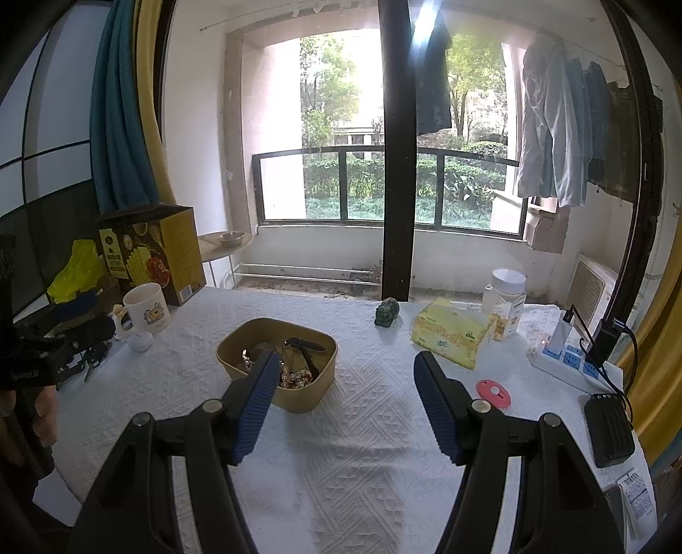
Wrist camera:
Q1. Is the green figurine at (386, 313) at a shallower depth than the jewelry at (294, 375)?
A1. No.

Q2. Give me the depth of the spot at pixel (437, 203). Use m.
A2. Approx. 1.876 m.

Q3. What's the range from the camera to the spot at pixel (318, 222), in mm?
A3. Approx. 2101 mm.

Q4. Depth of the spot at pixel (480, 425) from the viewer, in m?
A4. Approx. 0.066 m.

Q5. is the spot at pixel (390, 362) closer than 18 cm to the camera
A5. No.

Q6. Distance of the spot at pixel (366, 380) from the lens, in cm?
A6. Approx. 35.5 cm.

